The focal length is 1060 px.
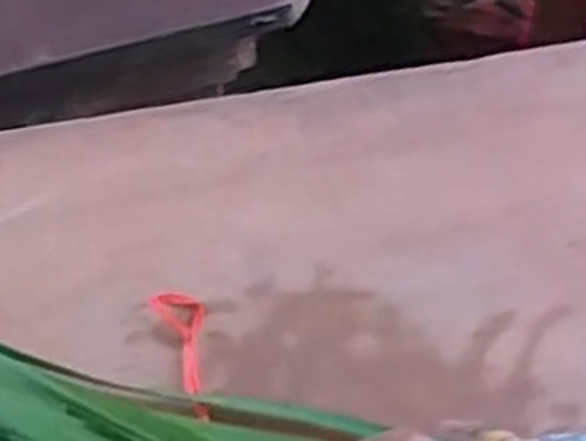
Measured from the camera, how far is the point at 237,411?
0.44 m

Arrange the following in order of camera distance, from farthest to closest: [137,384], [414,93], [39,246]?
[414,93] > [39,246] > [137,384]

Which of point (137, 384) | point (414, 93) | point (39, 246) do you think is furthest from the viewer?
point (414, 93)

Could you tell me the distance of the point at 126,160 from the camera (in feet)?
1.76

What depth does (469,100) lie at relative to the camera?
56.3 centimetres

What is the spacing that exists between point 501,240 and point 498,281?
23mm

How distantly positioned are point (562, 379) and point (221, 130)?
21.1 cm

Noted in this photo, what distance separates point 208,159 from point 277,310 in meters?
0.10

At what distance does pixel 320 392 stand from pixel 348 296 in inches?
2.11

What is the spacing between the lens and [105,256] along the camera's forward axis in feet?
1.63

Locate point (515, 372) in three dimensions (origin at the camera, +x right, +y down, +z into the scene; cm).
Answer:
(9.4, 6.4, 45.9)

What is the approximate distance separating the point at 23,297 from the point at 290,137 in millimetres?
160

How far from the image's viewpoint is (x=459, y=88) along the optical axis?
0.57 metres

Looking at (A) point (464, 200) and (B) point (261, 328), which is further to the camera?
(A) point (464, 200)

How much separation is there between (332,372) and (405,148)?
0.456 feet

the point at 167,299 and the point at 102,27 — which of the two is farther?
the point at 102,27

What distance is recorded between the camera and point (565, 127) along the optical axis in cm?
54.7

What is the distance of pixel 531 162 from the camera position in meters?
0.53

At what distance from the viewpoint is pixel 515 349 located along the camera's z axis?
46.6 cm

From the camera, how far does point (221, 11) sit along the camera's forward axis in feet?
1.95

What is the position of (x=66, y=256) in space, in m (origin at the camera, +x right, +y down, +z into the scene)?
(-0.108, 0.017, 0.498)

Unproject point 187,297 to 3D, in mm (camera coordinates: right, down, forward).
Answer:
(-48, 35, 478)

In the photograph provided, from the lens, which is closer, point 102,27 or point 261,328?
point 261,328
